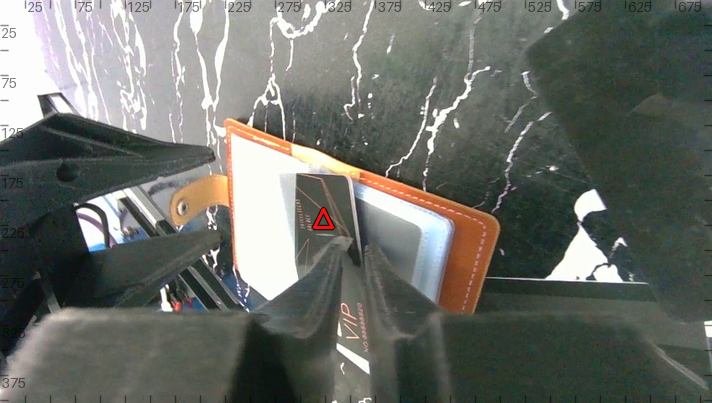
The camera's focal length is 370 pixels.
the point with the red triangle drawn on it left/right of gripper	Left.
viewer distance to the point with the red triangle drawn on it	7 inches.
